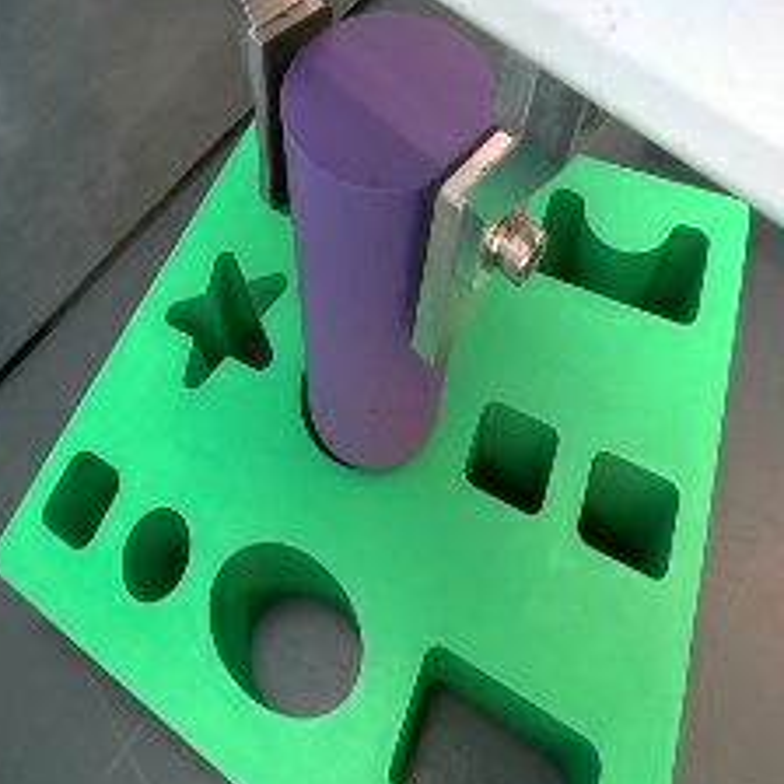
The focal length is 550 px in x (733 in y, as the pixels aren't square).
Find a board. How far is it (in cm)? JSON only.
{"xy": [586, 624], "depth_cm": 16.7}
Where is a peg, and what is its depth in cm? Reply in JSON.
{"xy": [365, 260], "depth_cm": 12.9}
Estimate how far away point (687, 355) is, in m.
0.198
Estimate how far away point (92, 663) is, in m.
0.237
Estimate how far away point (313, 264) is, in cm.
14.1
